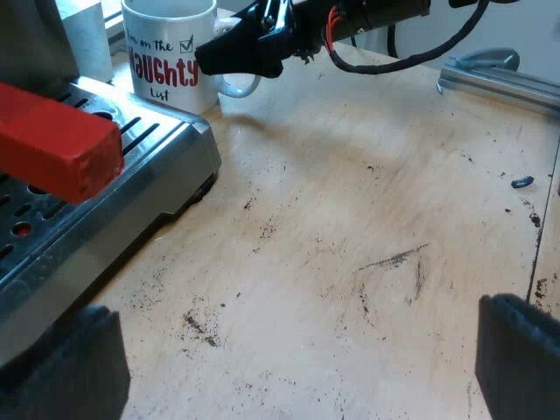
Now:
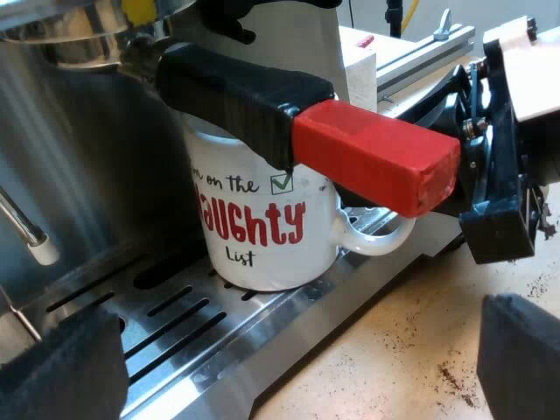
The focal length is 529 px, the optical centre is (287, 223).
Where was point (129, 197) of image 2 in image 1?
out of view
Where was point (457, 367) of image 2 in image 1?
[200, 313]
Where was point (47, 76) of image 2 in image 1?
out of view
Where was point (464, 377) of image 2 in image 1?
[207, 321]
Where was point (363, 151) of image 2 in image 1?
[17, 140]
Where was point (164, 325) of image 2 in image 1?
out of view
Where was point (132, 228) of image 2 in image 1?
out of view
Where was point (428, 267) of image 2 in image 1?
[172, 223]
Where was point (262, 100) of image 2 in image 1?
out of view
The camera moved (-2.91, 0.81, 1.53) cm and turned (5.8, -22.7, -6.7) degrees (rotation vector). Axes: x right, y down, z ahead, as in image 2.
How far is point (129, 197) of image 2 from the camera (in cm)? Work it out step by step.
Same point in image 1: out of view, so can't triangulate
Depth ≈ 32.7 cm
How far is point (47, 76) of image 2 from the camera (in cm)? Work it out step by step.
Same point in image 1: out of view, so can't triangulate
Depth ≈ 26.6 cm
